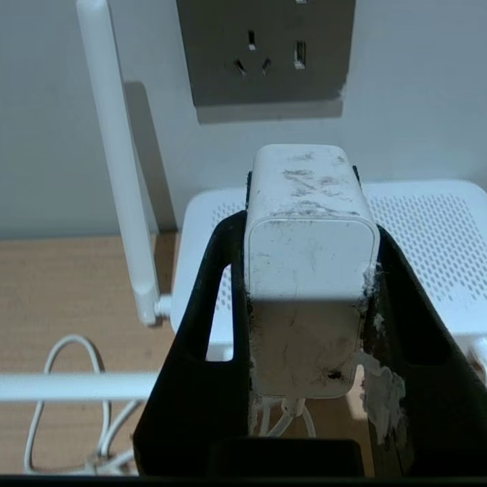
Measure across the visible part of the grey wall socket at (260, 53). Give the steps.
Actual size ~ 8.6 cm
Endpoints: (185, 53), (349, 53)
Size in pixels = 349 - 185 = 164 px
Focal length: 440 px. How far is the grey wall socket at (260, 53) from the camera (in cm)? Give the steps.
Distance = focal length * actual size / size in pixels = 440 * 8.6 / 164 = 23.1 cm
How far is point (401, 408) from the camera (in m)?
0.073
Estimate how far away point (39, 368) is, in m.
0.250
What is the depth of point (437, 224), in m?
0.263
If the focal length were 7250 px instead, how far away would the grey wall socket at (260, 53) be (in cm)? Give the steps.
Distance = focal length * actual size / size in pixels = 7250 * 8.6 / 164 = 380.2 cm
